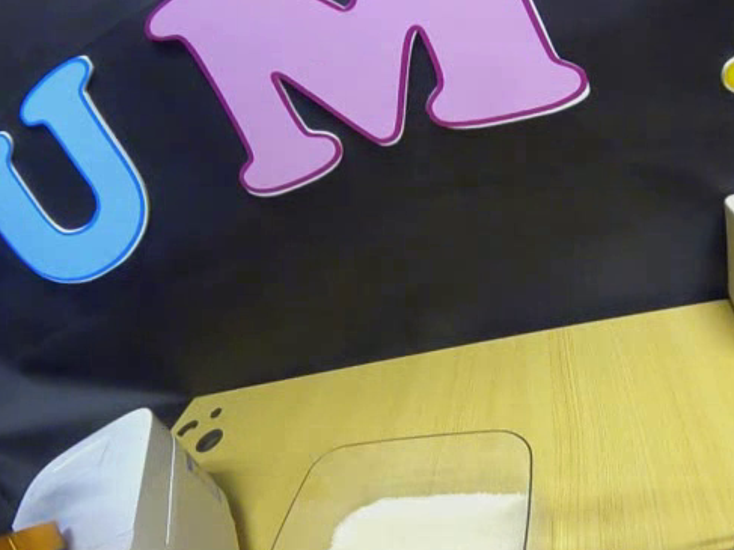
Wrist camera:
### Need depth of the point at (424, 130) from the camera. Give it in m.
0.462m.

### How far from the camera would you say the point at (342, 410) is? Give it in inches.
25.7in.

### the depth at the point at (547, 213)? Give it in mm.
515mm.

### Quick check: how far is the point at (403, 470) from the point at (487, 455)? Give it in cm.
9.3cm.

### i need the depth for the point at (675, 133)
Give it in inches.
16.7in.

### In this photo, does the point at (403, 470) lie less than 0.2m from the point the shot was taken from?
No.

